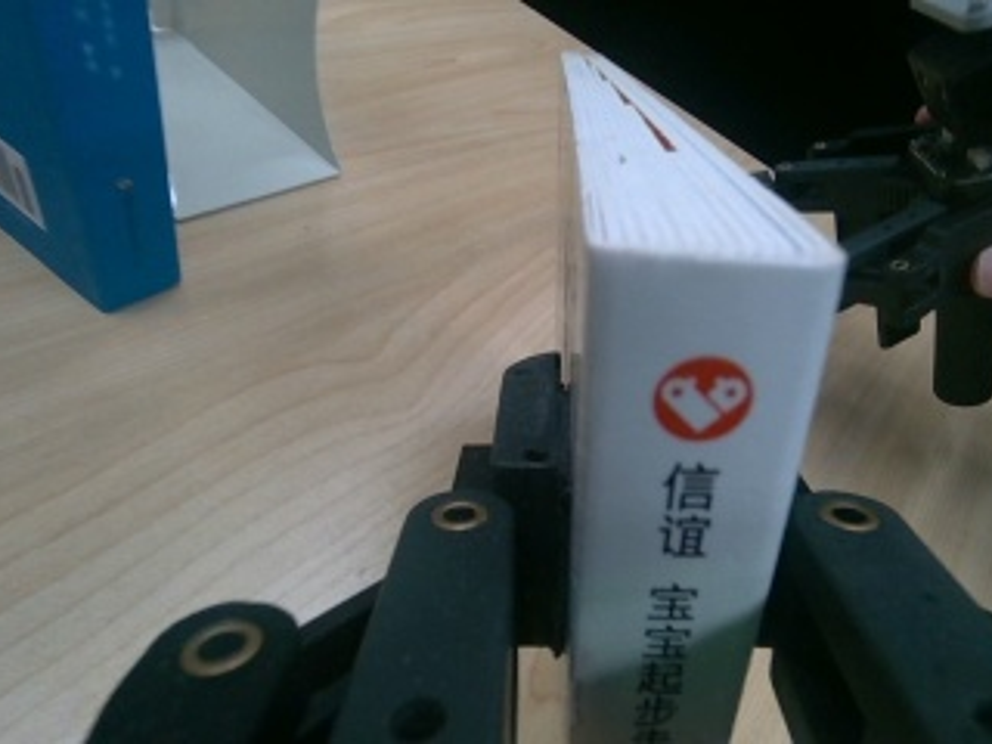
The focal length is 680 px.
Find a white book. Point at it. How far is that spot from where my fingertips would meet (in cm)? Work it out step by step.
Where the fingertips would meet: at (600, 416), depth ≈ 11.4 cm
White book: at (705, 271), depth ≈ 4.9 cm
Forward = object depth − fingertip depth = 4.9 − 11.4 = -6.5 cm
Right of the fingertips ≈ 0.2 cm
Down from the fingertips ≈ -1.5 cm
Distance = √(forward² + right² + down²) = √((-6.5)² + 0.2² + (-1.5)²) = 6.7 cm
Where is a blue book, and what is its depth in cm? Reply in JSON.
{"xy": [23, 85], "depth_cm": 16.8}
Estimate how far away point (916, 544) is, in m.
0.068
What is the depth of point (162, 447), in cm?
19.9
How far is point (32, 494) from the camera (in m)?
0.178
